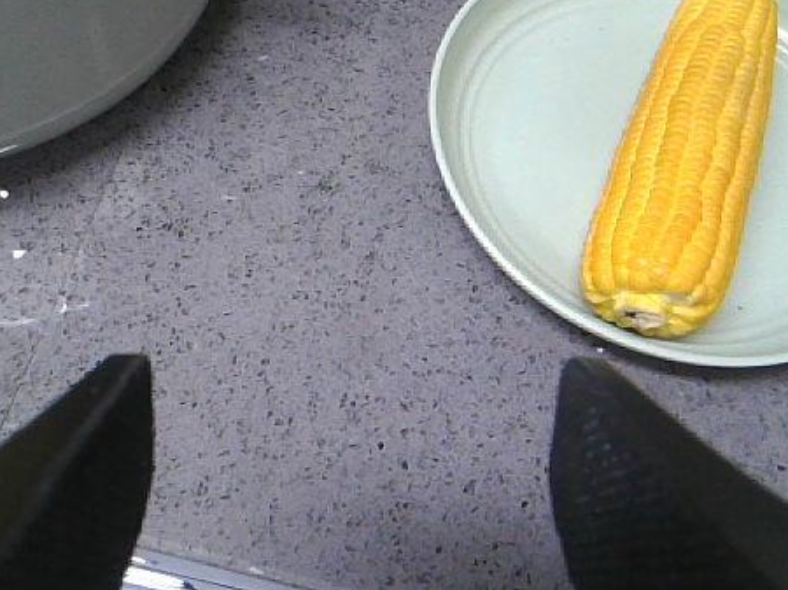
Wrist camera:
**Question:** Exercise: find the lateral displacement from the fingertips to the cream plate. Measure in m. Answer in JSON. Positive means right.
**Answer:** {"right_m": 0.080}

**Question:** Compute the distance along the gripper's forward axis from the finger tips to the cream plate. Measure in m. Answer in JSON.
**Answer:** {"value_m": 0.267}

